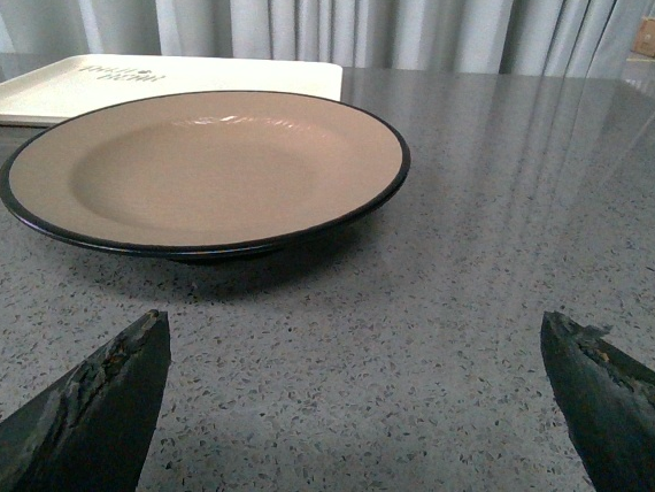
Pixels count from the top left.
Is the beige plate located at (207, 175) sitting left or right of the fingertips?
left

After going 0.1 m forward, am I still short of the beige plate located at (207, 175)?
Yep

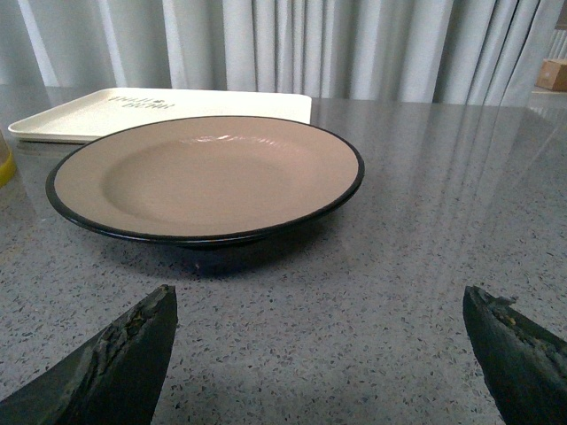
Is the beige plate located at (205, 181) sitting left or right of the fingertips?
left

After going 0.3 m forward, am I still short of the beige plate located at (205, 181)?
Nope

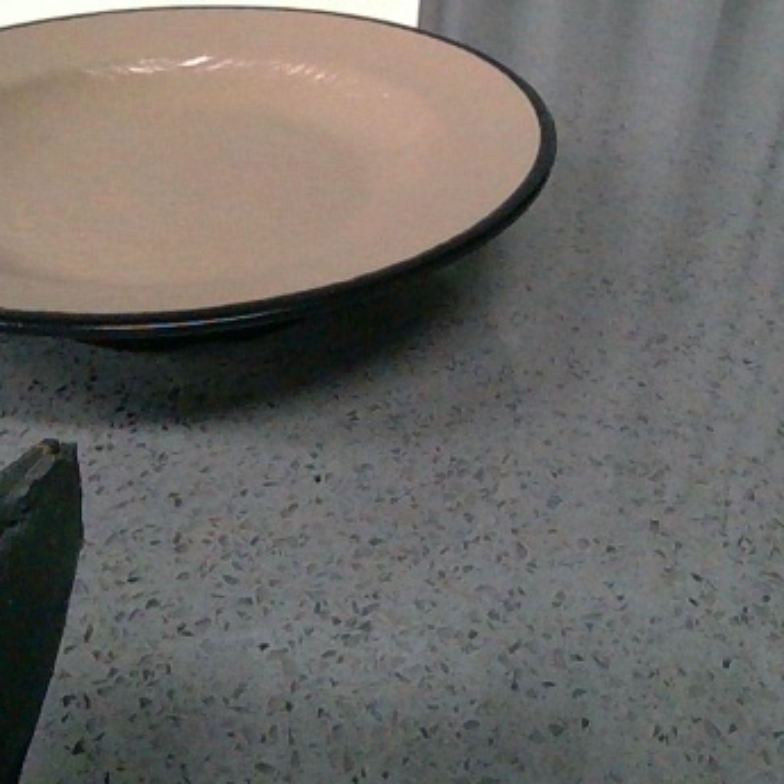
Is the beige plate located at (155, 173) sitting left or right of the fingertips?
left

After going 0.1 m forward, am I still short of the beige plate located at (155, 173)?
Yep

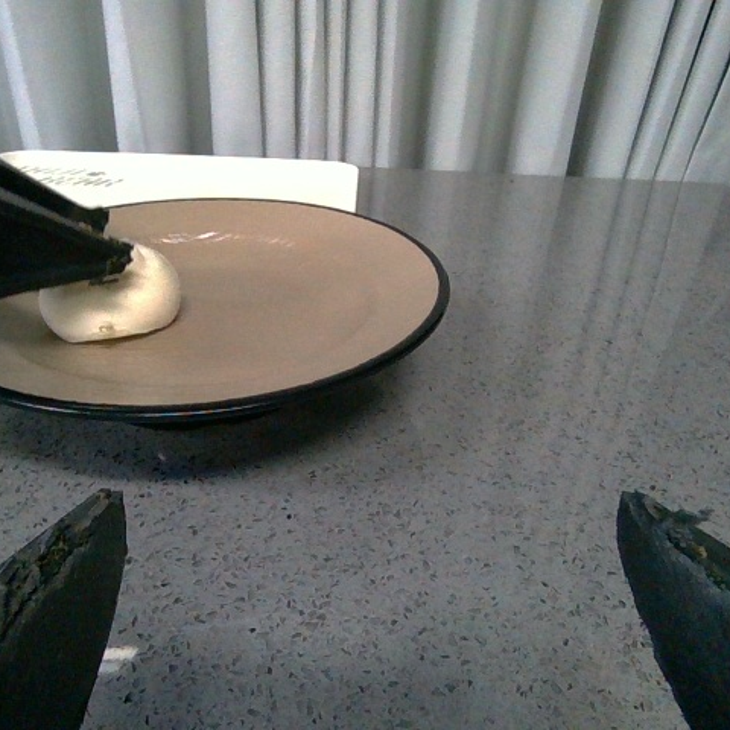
Is the beige plate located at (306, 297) sitting left or right of the fingertips?
left

After going 0.4 m forward, am I still short of the beige plate?
Nope

